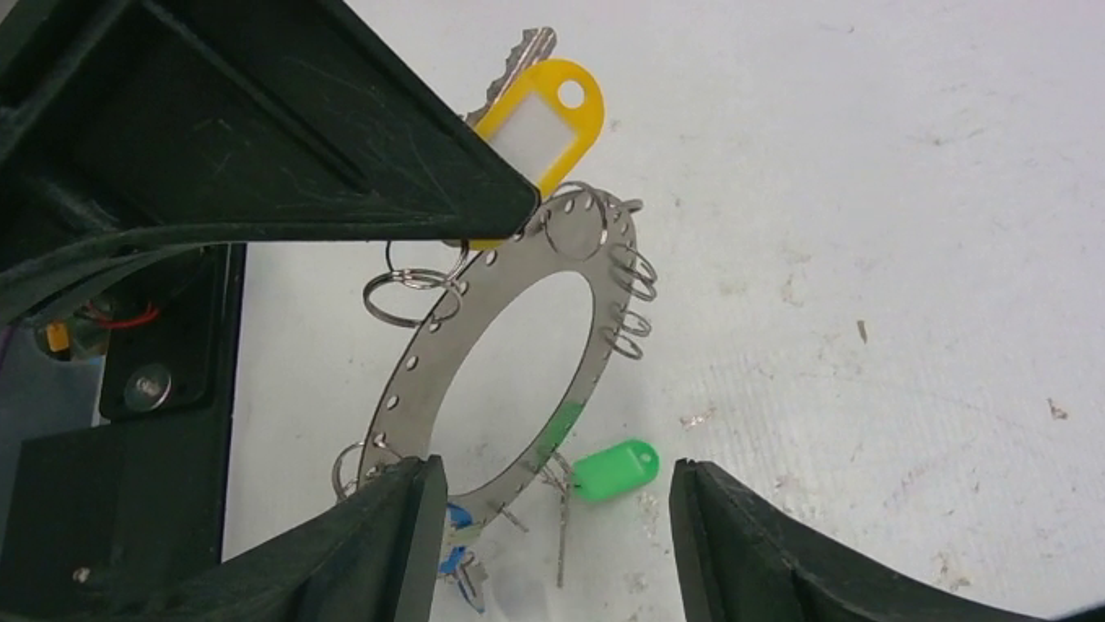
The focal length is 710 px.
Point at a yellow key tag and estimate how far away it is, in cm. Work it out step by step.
Position in the image: (542, 122)
Opposite edges: (510, 163), (588, 71)
Apparent size = sqrt((588 - 510)**2 + (163 - 71)**2) = 121 px
True size ~ 2.7 cm
Distance = focal length * true size / apparent size = 710 * 2.7 / 121 = 15.8 cm
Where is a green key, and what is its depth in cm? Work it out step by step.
Position in the image: (619, 468)
Opposite edges: (573, 487), (656, 454)
Apparent size = sqrt((656 - 573)**2 + (487 - 454)**2) = 89 px
True size ~ 4.3 cm
Distance = focal length * true size / apparent size = 710 * 4.3 / 89 = 34.3 cm
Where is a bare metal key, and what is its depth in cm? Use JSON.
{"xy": [532, 49], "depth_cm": 15.4}
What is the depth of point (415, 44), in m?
0.488
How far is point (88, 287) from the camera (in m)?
0.158
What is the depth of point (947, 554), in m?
0.307
